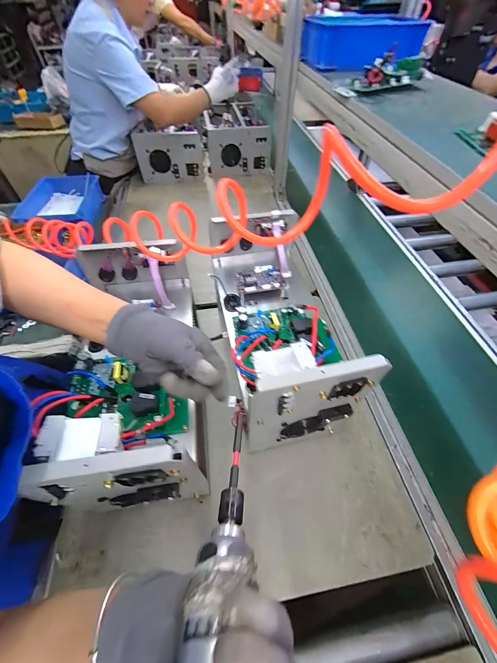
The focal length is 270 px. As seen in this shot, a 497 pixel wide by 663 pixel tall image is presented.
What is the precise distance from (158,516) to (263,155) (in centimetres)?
131.3

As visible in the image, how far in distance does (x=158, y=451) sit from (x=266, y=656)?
0.571ft

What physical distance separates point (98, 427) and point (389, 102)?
2.560 feet

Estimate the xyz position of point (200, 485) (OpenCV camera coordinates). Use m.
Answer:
(-0.077, 0.248, 0.432)

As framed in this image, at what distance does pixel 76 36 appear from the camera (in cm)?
84.8

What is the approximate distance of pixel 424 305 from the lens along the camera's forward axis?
2.535 ft

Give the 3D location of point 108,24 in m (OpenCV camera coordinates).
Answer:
(-0.436, -0.953, 0.850)

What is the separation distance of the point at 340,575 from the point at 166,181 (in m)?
1.355

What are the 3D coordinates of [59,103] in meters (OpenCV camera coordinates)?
(-1.086, -1.312, 1.570)

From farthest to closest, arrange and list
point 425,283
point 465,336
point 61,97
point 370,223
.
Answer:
point 61,97, point 370,223, point 425,283, point 465,336

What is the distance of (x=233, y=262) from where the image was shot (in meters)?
0.617

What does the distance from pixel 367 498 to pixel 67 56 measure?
4.884 feet

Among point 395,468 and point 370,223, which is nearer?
point 395,468

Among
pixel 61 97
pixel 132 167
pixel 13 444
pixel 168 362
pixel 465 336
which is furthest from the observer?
pixel 61 97

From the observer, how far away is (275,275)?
0.534m

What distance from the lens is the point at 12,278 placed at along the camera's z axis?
0.304m

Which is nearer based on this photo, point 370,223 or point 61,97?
point 370,223

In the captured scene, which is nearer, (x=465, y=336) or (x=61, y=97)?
(x=465, y=336)

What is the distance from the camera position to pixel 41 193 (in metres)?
1.017

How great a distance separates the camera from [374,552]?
43.4 cm

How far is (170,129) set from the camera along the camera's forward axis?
1058 mm

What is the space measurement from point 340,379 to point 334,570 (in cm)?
32.6

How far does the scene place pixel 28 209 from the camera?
1033 millimetres
